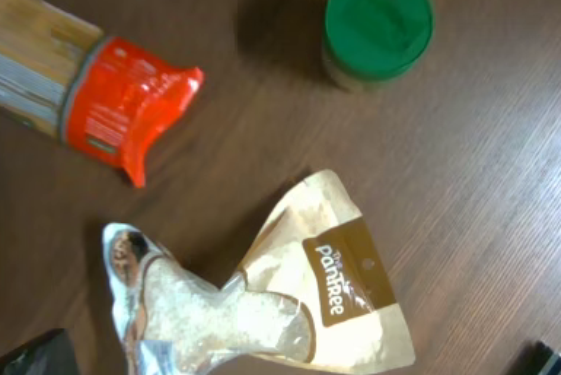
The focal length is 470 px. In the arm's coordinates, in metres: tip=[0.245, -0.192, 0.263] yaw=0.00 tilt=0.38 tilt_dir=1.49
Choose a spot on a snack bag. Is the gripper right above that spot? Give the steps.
Snack bag: pixel (303, 312)
Going straight down, the gripper lands at: (316, 210)
Offset right in the picture ≈ -0.009 m
Offset up in the picture ≈ -0.066 m
Picture right, in the arm's axes = (cos(yaw), sin(yaw)) = (cos(0.00), sin(0.00)) = (1.000, 0.000)
Picture up, in the arm's axes = (-sin(yaw), cos(yaw)) = (0.000, 1.000)
Move = offset right × picture right + offset up × picture up = -0.009 × (1.000, 0.000) + (-0.066) × (0.000, 1.000) = (-0.009, -0.066) m
New position = tip + move = (0.245, -0.192) + (-0.009, -0.066) = (0.236, -0.258) m
Distance to move = √((-0.009)² + (-0.066)²) = 0.067 m
Lined up (within 0.02 m)? 0.067 ≥ 0.02, so no
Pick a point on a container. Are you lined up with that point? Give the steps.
Container: pixel (378, 13)
Going straight down, the gripper lands at: (316, 210)
Offset right in the picture ≈ 0.035 m
Offset up in the picture ≈ 0.125 m
Picture right, in the arm's axes = (cos(yaw), sin(yaw)) = (cos(0.00), sin(0.00)) = (1.000, 0.000)
Picture up, in the arm's axes = (-sin(yaw), cos(yaw)) = (0.000, 1.000)
Move = offset right × picture right + offset up × picture up = 0.035 × (1.000, 0.000) + 0.125 × (0.000, 1.000) = (0.035, 0.125) m
New position = tip + move = (0.245, -0.192) + (0.035, 0.125) = (0.280, -0.067) m
Distance to move = √(0.035² + 0.125²) = 0.130 m
Lined up (within 0.02 m)? 0.130 ≥ 0.02, so no
